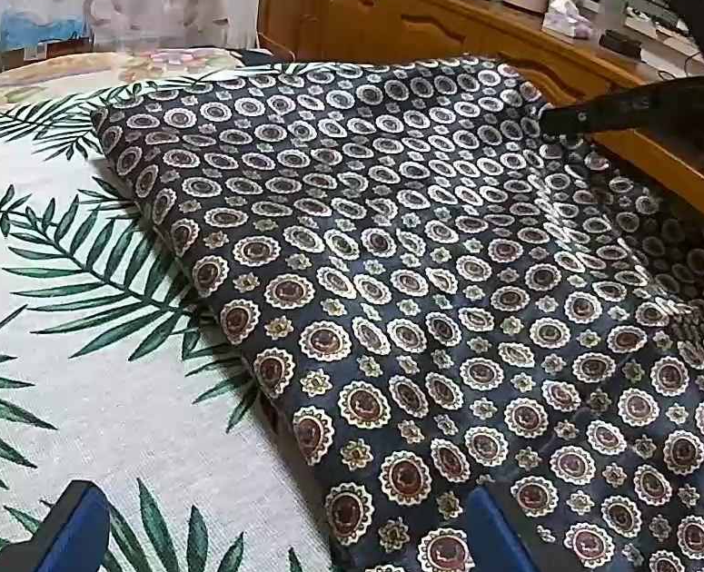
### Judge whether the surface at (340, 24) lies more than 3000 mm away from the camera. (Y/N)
N

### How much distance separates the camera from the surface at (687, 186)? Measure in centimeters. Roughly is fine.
approximately 103 cm

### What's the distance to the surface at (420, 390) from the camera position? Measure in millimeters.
approximately 176 mm

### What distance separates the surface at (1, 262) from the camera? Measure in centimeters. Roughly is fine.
approximately 20 cm

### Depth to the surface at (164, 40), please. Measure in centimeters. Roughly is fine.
approximately 190 cm

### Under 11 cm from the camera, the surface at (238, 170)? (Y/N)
N

